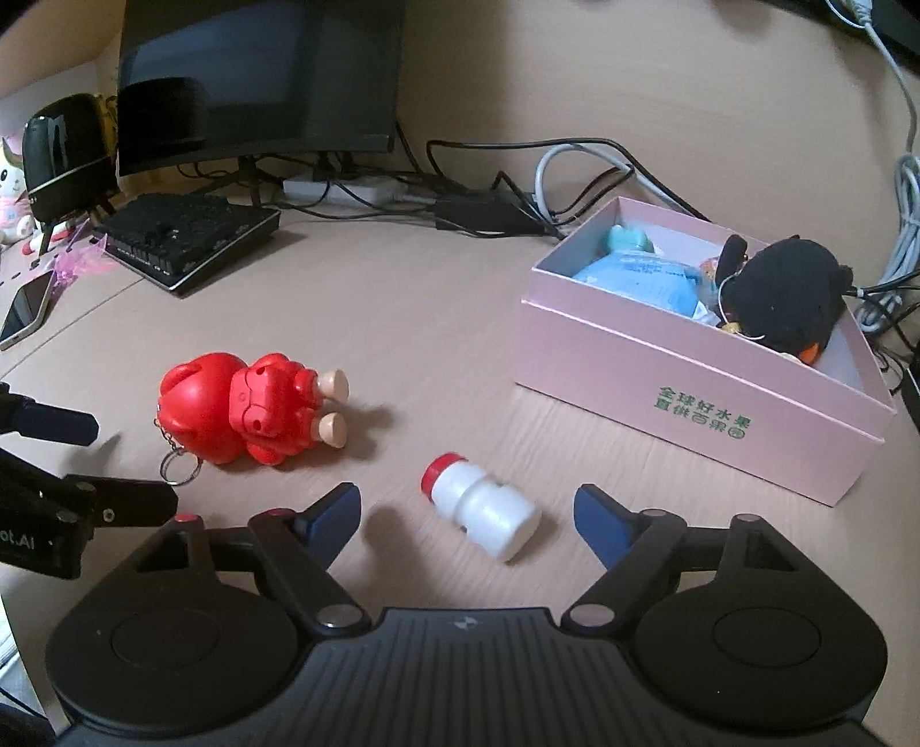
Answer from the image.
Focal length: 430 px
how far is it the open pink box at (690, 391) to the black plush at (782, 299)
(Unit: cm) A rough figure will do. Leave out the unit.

11

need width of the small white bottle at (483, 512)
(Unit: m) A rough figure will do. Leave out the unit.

0.02

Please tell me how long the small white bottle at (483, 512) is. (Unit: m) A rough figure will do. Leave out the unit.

0.05

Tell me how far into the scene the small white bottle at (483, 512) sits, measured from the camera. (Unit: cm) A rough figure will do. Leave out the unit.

14

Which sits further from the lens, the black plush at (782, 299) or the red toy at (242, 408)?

black plush

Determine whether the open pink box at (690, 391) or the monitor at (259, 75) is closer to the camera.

open pink box

